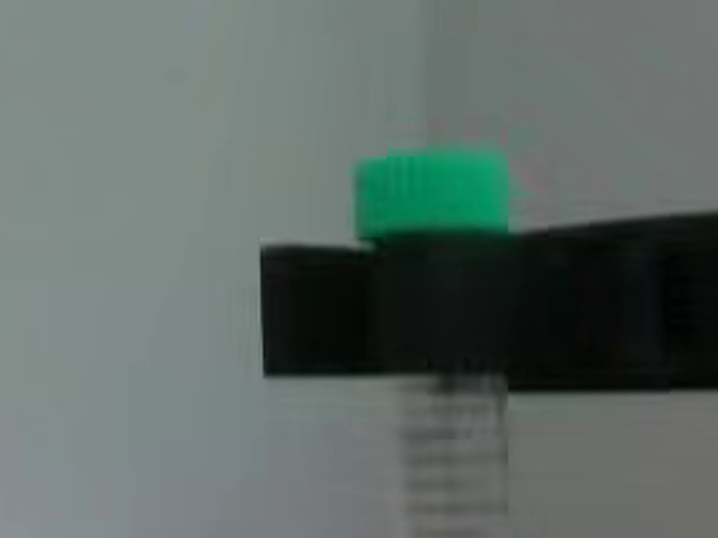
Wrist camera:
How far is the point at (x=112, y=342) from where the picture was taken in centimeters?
74.6cm
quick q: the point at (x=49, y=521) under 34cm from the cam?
no
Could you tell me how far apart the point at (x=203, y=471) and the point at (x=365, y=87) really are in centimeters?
27.9cm
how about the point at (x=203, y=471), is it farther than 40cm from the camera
yes
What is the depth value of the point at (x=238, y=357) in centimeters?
85.6cm
